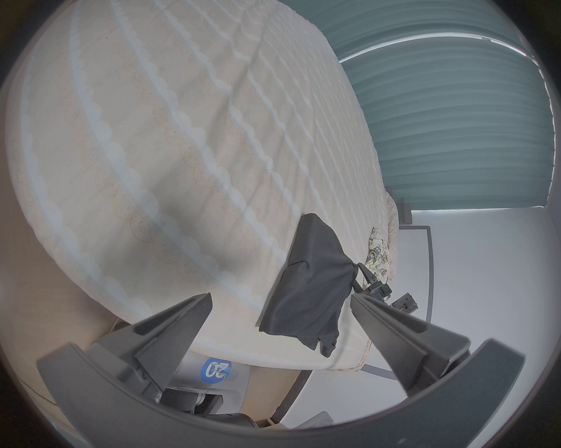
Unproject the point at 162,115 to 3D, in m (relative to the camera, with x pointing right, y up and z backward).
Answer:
(-0.115, 0.107, -0.104)

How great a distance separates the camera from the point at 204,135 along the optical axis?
139mm

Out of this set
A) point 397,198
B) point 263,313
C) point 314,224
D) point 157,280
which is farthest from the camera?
point 397,198

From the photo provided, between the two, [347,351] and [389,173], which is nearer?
[347,351]

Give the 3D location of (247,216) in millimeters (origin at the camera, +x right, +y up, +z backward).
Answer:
(-39, 9, -181)

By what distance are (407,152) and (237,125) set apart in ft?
5.76

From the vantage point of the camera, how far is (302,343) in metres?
0.26

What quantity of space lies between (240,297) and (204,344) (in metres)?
0.07

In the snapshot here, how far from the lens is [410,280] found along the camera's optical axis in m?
1.07

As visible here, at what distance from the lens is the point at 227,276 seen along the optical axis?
0.518 feet

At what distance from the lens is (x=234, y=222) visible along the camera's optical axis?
16.7 cm

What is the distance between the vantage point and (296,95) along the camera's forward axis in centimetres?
26.6

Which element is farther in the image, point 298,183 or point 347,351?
point 347,351

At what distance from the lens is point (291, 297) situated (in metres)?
0.20

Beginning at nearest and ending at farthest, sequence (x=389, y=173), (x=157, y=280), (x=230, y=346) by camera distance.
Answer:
(x=157, y=280) → (x=230, y=346) → (x=389, y=173)

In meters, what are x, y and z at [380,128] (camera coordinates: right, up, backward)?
(0.964, 0.921, -1.136)

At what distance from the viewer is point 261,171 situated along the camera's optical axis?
0.648 feet

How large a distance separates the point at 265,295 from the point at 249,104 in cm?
27.2

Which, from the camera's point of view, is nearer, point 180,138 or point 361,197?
point 180,138

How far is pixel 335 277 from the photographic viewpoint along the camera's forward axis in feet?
1.00

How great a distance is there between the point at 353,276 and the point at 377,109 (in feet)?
4.96

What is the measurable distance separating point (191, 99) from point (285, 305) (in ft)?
0.94

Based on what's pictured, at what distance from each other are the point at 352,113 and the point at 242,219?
828mm
